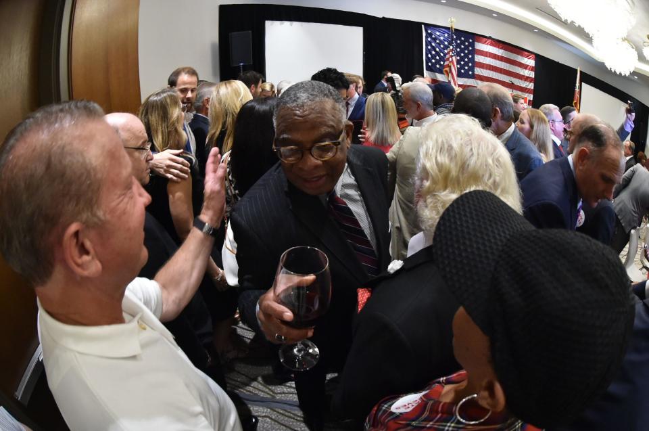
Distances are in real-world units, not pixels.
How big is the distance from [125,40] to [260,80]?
3.53 m

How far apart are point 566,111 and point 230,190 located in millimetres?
6417

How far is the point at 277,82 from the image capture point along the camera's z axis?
32.5 feet

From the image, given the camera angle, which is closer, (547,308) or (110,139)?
(547,308)

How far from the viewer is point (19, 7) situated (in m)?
1.90

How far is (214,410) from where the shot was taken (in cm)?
106

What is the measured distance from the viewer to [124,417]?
33.0 inches

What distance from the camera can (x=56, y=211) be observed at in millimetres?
803

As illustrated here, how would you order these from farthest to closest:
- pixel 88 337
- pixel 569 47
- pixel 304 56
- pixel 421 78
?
pixel 569 47
pixel 304 56
pixel 421 78
pixel 88 337

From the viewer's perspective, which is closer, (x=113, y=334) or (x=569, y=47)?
(x=113, y=334)

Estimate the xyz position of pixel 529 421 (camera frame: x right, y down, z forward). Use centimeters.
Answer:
(31, 32, 67)

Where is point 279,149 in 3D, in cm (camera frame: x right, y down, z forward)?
(-17, -26, 170)

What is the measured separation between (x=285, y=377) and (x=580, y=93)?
58.0 feet

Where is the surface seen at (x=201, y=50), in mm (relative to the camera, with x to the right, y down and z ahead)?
(-2394, -3200, 8516)

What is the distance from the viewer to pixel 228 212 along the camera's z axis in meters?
2.85

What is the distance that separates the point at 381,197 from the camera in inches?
79.4

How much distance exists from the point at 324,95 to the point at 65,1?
4.72 ft

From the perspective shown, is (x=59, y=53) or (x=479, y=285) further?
(x=59, y=53)

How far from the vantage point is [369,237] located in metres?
1.89

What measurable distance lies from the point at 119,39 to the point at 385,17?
32.8 feet

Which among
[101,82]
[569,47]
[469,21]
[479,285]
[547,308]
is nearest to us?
[547,308]

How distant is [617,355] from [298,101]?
1343 millimetres

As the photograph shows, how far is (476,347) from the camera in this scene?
2.38 ft
